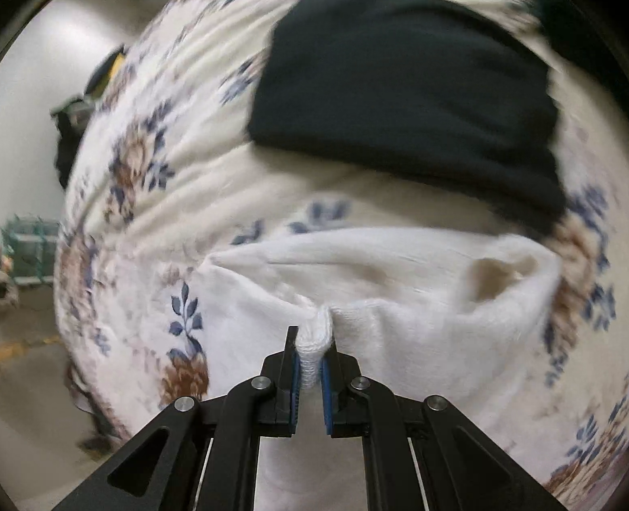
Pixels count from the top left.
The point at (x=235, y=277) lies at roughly 15.5 cm from the camera.
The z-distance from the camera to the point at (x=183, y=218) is 19.0 cm.
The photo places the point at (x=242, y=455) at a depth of 4.2 cm.
